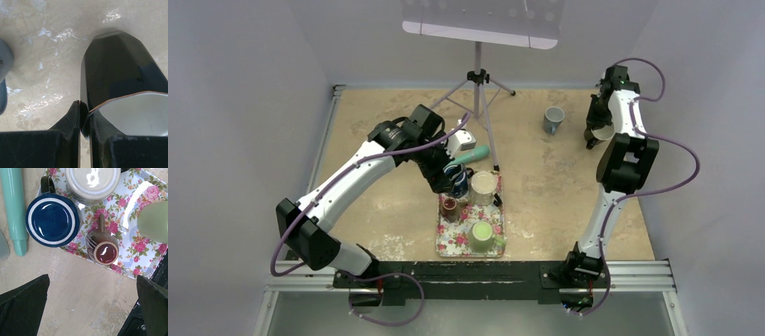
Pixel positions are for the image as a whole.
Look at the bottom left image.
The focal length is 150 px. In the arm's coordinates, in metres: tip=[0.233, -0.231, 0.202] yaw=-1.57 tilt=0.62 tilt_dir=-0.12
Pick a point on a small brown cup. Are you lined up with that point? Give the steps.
Small brown cup: at (104, 250)
Spot straight below the gripper: (90, 253)
Gap right in the picture ≈ 0.022 m
Gap up in the picture ≈ 0.007 m
Picture right, in the arm's axes = (cos(yaw), sin(yaw)) = (cos(-1.57), sin(-1.57)) = (0.001, -1.000)
Picture up, in the arm's axes = (-sin(yaw), cos(yaw)) = (1.000, 0.001)
Move = gap right × picture right + gap up × picture up = 0.022 × (0.001, -1.000) + 0.007 × (1.000, 0.001) = (0.007, -0.022) m
New position = tip + move = (0.233, -0.231) + (0.007, -0.022) = (0.240, -0.253) m
Length of the move = √(0.007² + (-0.022)²) = 0.023 m
Lined up (within 0.02 m)? 0.023 ≥ 0.02, so no
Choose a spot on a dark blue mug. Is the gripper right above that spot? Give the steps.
Dark blue mug: at (52, 220)
Spot straight below the gripper: (90, 253)
Gap right in the picture ≈ -0.057 m
Gap up in the picture ≈ 0.055 m
Picture right, in the arm's axes = (cos(yaw), sin(yaw)) = (cos(-1.57), sin(-1.57)) = (0.001, -1.000)
Picture up, in the arm's axes = (-sin(yaw), cos(yaw)) = (1.000, 0.001)
Move = gap right × picture right + gap up × picture up = -0.057 × (0.001, -1.000) + 0.055 × (1.000, 0.001) = (0.055, 0.057) m
New position = tip + move = (0.233, -0.231) + (0.055, 0.057) = (0.288, -0.174) m
Length of the move = √(0.055² + 0.057²) = 0.079 m
Lined up (within 0.02 m)? 0.079 ≥ 0.02, so no
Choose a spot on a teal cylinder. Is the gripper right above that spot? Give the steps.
Teal cylinder: at (15, 206)
Spot straight below the gripper: (90, 253)
Gap right in the picture ≈ -0.133 m
Gap up in the picture ≈ 0.078 m
Picture right, in the arm's axes = (cos(yaw), sin(yaw)) = (cos(-1.57), sin(-1.57)) = (0.001, -1.000)
Picture up, in the arm's axes = (-sin(yaw), cos(yaw)) = (1.000, 0.001)
Move = gap right × picture right + gap up × picture up = -0.133 × (0.001, -1.000) + 0.078 × (1.000, 0.001) = (0.078, 0.133) m
New position = tip + move = (0.233, -0.231) + (0.078, 0.133) = (0.311, -0.098) m
Length of the move = √(0.078² + 0.133²) = 0.154 m
Lined up (within 0.02 m)? 0.154 ≥ 0.02, so no
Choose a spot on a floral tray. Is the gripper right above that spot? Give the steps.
Floral tray: at (125, 271)
Spot straight below the gripper: (90, 253)
Gap right in the picture ≈ 0.083 m
Gap up in the picture ≈ -0.061 m
Picture right, in the arm's axes = (cos(yaw), sin(yaw)) = (cos(-1.57), sin(-1.57)) = (0.001, -1.000)
Picture up, in the arm's axes = (-sin(yaw), cos(yaw)) = (1.000, 0.001)
Move = gap right × picture right + gap up × picture up = 0.083 × (0.001, -1.000) + (-0.061) × (1.000, 0.001) = (-0.061, -0.083) m
New position = tip + move = (0.233, -0.231) + (-0.061, -0.083) = (0.172, -0.314) m
Length of the move = √((-0.061)² + (-0.083)²) = 0.103 m
Lined up (within 0.02 m)? 0.103 ≥ 0.02, so no
